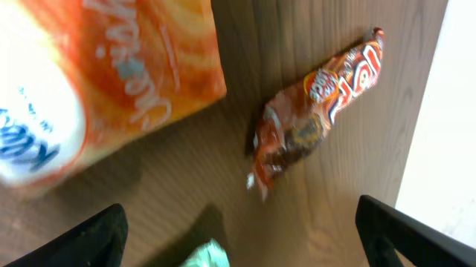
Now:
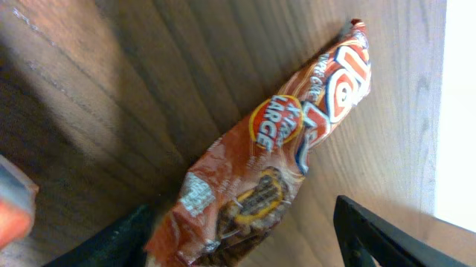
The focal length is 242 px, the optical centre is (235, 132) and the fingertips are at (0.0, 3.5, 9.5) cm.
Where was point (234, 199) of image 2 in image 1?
[295, 127]
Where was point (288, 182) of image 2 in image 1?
[323, 126]
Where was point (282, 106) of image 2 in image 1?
[326, 76]
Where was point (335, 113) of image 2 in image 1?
[356, 90]
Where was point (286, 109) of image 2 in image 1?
[329, 78]
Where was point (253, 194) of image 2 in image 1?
[305, 127]
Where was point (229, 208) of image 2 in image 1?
[292, 131]
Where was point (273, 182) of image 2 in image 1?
[316, 123]
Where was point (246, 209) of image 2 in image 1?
[300, 134]
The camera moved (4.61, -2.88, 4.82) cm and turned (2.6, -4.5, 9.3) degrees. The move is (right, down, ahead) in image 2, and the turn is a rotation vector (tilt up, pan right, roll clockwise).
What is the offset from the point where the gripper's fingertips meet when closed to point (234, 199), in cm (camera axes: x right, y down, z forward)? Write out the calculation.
Match in image 1: (295, 127)
Lens distortion: small
Without the rotation = (295, 127) rotated by (-2.6, 4.5, -9.3) degrees = (315, 127)
Disparity in x = 315 − 234 = 81 px
Pixels from centre = 315 − 235 = 80 px
Depth = (focal length × move right − pixels from centre × move ahead) / disparity = (242 × 4.61 − 80 × 4.82) / 81 = (1115.62 − 385.6) / 81 = 730.02 / 81 = 9.0 cm
Right of the camera = (x − centre x) × depth / focal length = (234 − 235) × 9.0 / 242 = 0.0 cm
Down from the camera = (y − centre y) × depth / focal length = (199 − 132) × 9.0 / 242 = 2.5 cm
From the fingertips = (right, down, depth) − fingertips = (0.0, 2.5, 9.0) − (0.0, 3.5, 9.5) = (0.0, -1.0, -0.5) cm
If I closed now, would that point be between the fingertips? maybe
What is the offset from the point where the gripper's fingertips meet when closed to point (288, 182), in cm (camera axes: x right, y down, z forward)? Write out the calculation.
Match in image 1: (323, 126)
Lens distortion: small
Without the rotation = (323, 126) rotated by (-2.6, 4.5, -9.3) degrees = (344, 121)
Disparity in y = 121 − 182 = -61 px
Pixels from centre = 121 − 132 = -11 px
Depth = (focal length × move down − pixels from centre × move ahead) / disparity = (242 × (-2.88) − (-11) × 4.82) / (-61) = (-696.96 − (-53.02)) / (-61) = -643.94 / (-61) = 10.6 cm
Right of the camera = (x − centre x) × depth / focal length = (288 − 235) × 10.6 / 242 = 2.3 cm
Down from the camera = (y − centre y) × depth / focal length = (182 − 132) × 10.6 / 242 = 2.2 cm
From the fingertips = (right, down, depth) − fingertips = (2.3, 2.2, 10.6) − (0.0, 3.5, 9.5) = (2.3, -1.3, 1.1) cm
If I closed now, would that point be between the fingertips? no
